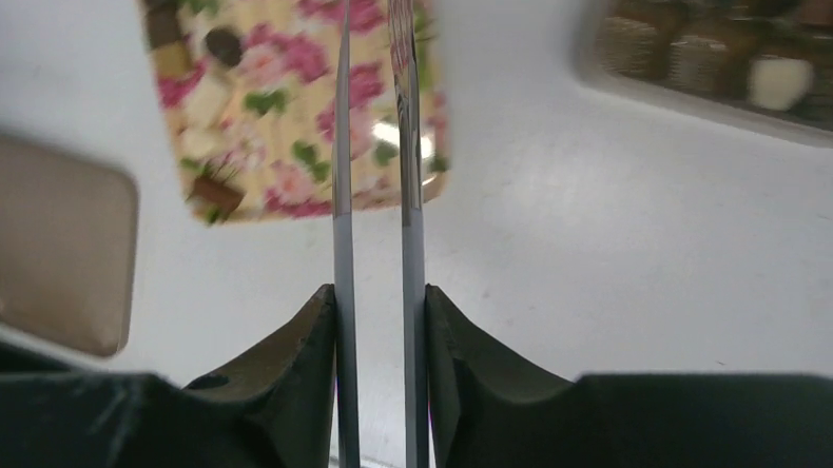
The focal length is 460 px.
<question>If a hook dragged the tan-brown square lid horizontally until it lined up with the picture's centre, would it move right or left?</question>
<answer>Right</answer>
<question>Measuring x from the photo's centre, increasing to the right, is the tan-brown square lid's horizontal error negative or positive?</question>
<answer>Negative</answer>
